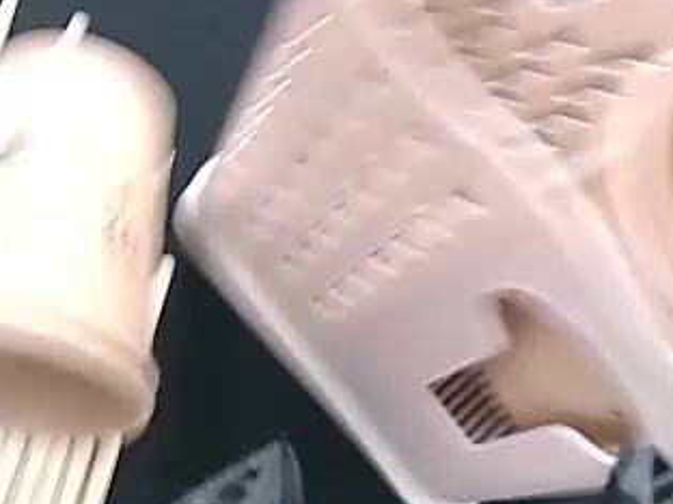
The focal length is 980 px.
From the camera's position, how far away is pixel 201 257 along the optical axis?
30.1 centimetres

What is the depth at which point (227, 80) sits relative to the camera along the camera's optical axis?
333mm

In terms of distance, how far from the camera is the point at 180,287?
1.005 ft

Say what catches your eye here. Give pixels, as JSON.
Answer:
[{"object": "basket", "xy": [400, 173]}]

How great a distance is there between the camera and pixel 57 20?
31.7 centimetres

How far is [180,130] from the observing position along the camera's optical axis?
12.62 inches

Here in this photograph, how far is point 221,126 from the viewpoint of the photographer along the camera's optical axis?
12.89 inches

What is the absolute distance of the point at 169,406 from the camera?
11.57 inches

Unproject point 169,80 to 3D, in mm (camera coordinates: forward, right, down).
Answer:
(324, -54, -56)

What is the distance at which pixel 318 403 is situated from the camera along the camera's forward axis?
313 millimetres
